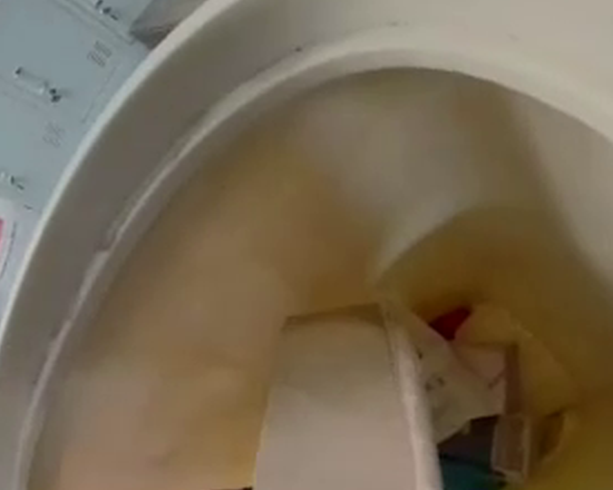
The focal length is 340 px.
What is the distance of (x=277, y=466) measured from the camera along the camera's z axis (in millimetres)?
76

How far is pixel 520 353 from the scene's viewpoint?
0.856 ft

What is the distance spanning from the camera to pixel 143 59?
3.605 ft

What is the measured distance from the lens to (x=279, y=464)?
0.250ft

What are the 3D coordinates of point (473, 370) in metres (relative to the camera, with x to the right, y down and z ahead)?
(0.147, 0.106, 0.257)

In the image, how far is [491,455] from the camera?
222 mm

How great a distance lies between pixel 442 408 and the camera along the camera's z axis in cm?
25.7

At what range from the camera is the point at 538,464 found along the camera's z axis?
8.72 inches

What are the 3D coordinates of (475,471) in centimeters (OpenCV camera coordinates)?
(14.8, 19.3, 22.5)

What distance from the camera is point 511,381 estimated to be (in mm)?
244

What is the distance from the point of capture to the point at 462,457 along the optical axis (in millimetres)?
234
